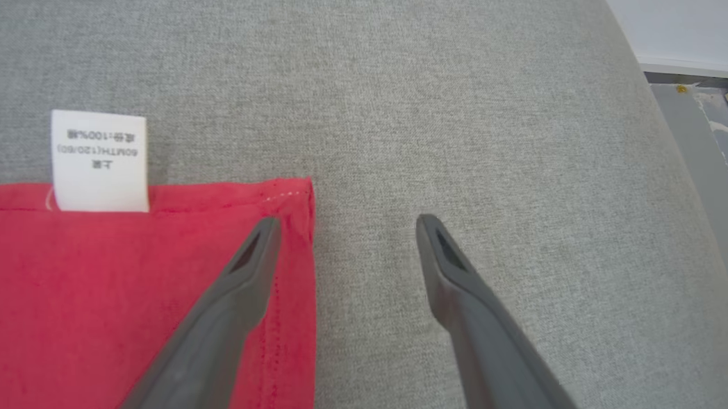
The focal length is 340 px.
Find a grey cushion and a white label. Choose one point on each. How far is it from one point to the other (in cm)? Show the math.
Grey cushion: pixel (406, 69), depth ≈ 16.7 cm
White label: pixel (98, 140), depth ≈ 10.4 cm
Gap across the image ≈ 11.5 cm
Depth gap = 16.7 - 10.4 = 6.3 cm
Distance = √(gap across the image² + depth gap²) = √(11.5² + 6.3²) = 13.1 cm
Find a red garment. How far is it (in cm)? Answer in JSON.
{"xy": [58, 291], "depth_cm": 10.7}
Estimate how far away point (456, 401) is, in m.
0.125
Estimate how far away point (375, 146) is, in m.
0.149
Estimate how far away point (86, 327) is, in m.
0.105
